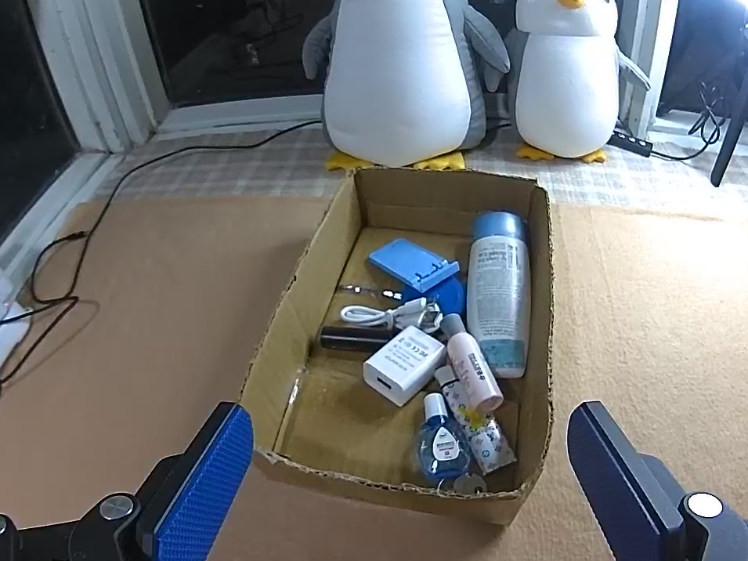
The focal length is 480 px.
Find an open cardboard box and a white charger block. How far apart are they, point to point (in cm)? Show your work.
Open cardboard box: at (295, 306), depth ≈ 32.7 cm
White charger block: at (405, 365), depth ≈ 30.9 cm
Gap in the image plane ≈ 8.5 cm
Depth gap = 32.7 - 30.9 = 1.8 cm
Total distance = sqrt(gap in the image plane^2 + depth gap^2) = sqrt(8.5^2 + 1.8^2) = 8.7 cm
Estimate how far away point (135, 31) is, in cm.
52.7
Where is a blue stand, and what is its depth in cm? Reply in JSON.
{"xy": [413, 263], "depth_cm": 38.2}
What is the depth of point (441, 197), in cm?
41.4
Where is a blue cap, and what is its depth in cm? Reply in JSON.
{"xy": [500, 225], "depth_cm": 38.0}
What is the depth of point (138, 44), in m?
0.540
